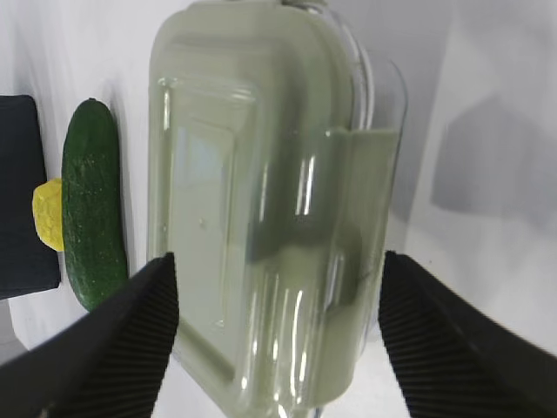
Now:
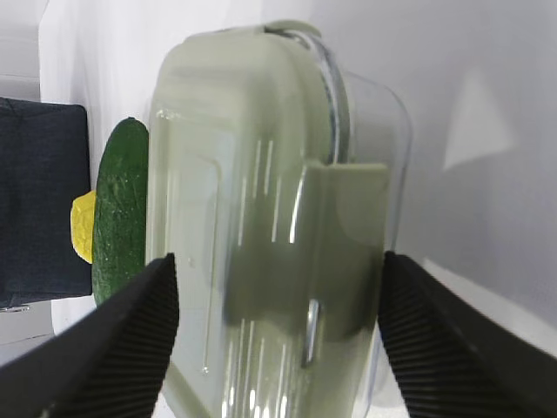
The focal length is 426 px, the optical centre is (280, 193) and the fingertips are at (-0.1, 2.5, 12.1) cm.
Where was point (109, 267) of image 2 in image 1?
[82, 249]
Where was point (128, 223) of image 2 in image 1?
[98, 203]
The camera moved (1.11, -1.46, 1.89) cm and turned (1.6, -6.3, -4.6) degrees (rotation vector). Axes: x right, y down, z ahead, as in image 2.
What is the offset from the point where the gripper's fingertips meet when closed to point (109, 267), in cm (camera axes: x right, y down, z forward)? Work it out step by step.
In image 1: (82, 249)
Lens distortion: small
With the camera's turn undone = (82, 249) rotated by (-1.6, 6.3, 4.6) degrees = (132, 245)
Disparity in x = 132 - 109 = 23 px
Pixels from centre = 132 - 280 = -148 px
Depth = (focal length * move right - pixels from centre * move ahead) / disparity = (426 * 1.11 - (-148) * 1.89) / 23 = (472.86 - (-279.72)) / 23 = 752.58 / 23 = 32.7 cm
Right of the camera = (x - centre x) * depth / focal length = (109 - 280) * 32.7 / 426 = -13.1 cm
Down from the camera = (y - centre y) * depth / focal length = (267 - 193) * 32.7 / 426 = 5.7 cm
From the fingertips = (right, down, depth) - fingertips = (-13.1, 5.7, 32.7) - (-0.1, 2.5, 12.1) = (-13.0, 3.2, 20.6) cm
If I closed now, would that point be between the fingertips? no
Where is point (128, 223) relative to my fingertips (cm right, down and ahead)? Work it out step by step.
In image 1: (98, 203)
Lens distortion: small
With the camera's turn undone = (98, 203) rotated by (-1.6, 6.3, 4.6) degrees = (150, 202)
Disparity in x = 150 - 128 = 22 px
Pixels from centre = 150 - 280 = -130 px
Depth = (focal length * move right - pixels from centre * move ahead) / disparity = (426 * 1.11 - (-130) * 1.89) / 22 = (472.86 - (-245.7)) / 22 = 718.56 / 22 = 32.7 cm
Right of the camera = (x - centre x) * depth / focal length = (128 - 280) * 32.7 / 426 = -11.7 cm
Down from the camera = (y - centre y) * depth / focal length = (223 - 193) * 32.7 / 426 = 2.3 cm
From the fingertips = (right, down, depth) - fingertips = (-11.7, 2.3, 32.7) - (-0.1, 2.5, 12.1) = (-11.6, -0.2, 20.6) cm
If I closed now, would that point be between the fingertips? no
